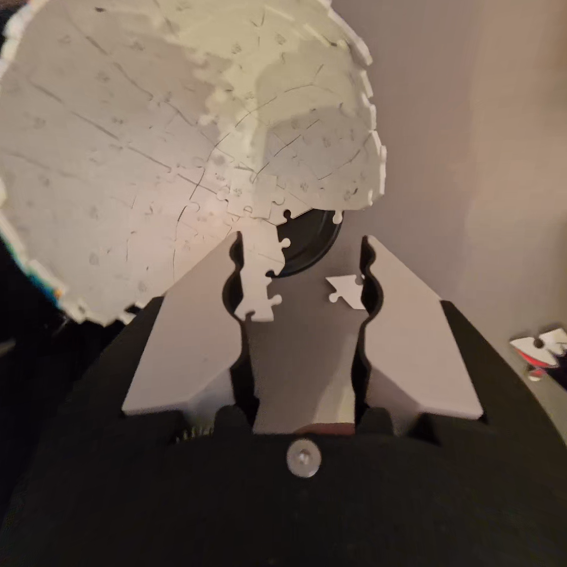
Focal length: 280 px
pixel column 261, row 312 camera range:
0.151 m
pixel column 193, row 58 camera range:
0.105 m
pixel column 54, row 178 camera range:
0.092 m
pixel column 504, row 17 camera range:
0.128 m
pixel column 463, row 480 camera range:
0.048 m
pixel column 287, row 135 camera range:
0.131 m
